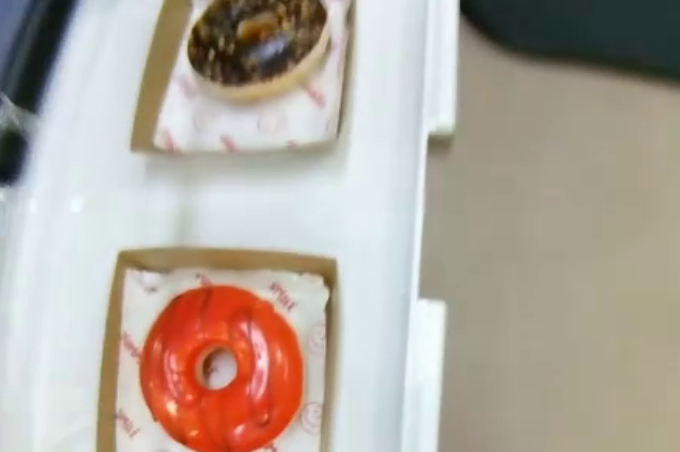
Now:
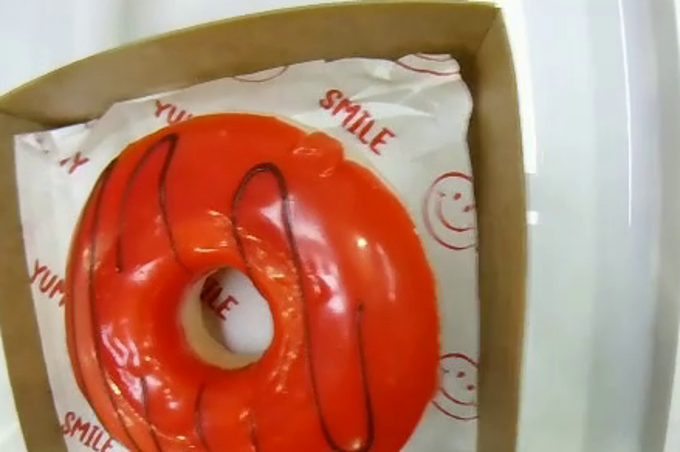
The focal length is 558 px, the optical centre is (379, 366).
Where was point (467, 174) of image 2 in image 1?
[324, 323]
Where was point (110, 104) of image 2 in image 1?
[174, 268]
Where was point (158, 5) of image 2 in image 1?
[202, 223]
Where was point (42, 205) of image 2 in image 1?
[132, 306]
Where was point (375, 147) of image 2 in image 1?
[289, 309]
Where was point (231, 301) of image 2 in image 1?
[216, 368]
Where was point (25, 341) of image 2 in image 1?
[110, 369]
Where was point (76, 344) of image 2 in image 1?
[148, 369]
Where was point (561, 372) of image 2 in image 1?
[361, 416]
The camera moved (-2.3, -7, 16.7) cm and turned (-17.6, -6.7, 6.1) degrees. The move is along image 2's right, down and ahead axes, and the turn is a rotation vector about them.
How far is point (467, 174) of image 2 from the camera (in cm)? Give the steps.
Match in image 1: (324, 323)
Lens distortion: too large to triangulate
Depth by eye ≈ 12.3 cm
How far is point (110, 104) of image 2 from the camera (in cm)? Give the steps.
Match in image 1: (174, 268)
Lens distortion: too large to triangulate
Depth by eye ≈ 12.5 cm
